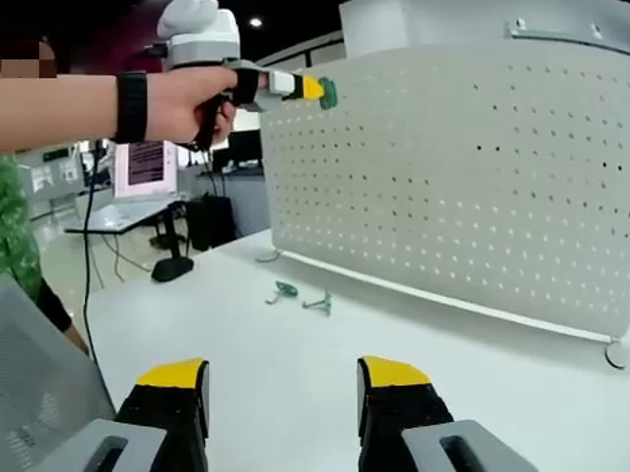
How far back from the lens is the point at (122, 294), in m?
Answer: Looks like 0.464 m.
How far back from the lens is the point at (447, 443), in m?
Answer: Looks like 0.053 m.
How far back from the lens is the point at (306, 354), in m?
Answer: Looks like 0.324 m.
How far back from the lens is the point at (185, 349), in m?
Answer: Looks like 0.328 m.
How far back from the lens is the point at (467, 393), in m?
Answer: Looks like 0.235 m.
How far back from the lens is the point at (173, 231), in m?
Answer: Looks like 0.932 m.
